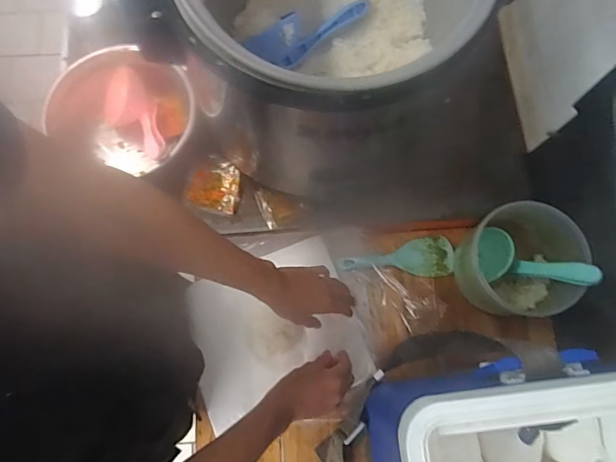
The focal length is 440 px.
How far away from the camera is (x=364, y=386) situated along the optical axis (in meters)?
0.690

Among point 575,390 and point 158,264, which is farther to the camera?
point 158,264

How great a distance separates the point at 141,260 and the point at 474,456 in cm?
44.5

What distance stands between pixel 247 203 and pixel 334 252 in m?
0.165

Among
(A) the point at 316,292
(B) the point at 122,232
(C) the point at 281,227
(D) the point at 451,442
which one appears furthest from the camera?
(C) the point at 281,227

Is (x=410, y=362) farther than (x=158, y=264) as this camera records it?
Yes

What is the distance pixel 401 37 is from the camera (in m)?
0.645

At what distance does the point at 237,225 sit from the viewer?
70.0 centimetres

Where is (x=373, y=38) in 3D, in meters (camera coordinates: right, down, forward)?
(0.098, -0.288, 0.651)

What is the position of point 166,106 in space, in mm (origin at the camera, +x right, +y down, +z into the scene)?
(-237, -209, 734)

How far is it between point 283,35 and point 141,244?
33.7 cm

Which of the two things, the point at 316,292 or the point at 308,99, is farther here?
the point at 316,292

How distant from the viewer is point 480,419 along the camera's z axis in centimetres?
36.7

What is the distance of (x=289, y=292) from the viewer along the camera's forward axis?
0.619m

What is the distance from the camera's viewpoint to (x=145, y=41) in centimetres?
48.0

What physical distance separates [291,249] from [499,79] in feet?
1.573

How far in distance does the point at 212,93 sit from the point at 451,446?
0.591 meters

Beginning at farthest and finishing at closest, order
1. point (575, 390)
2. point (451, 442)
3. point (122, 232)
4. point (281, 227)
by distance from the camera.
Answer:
point (281, 227) → point (451, 442) → point (122, 232) → point (575, 390)

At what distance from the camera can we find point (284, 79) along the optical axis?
0.416 meters

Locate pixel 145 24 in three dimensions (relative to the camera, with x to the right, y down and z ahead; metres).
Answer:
(-0.174, -0.221, 0.466)

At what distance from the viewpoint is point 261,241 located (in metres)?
0.734

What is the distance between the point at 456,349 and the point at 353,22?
50.8cm

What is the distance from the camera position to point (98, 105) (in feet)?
2.378
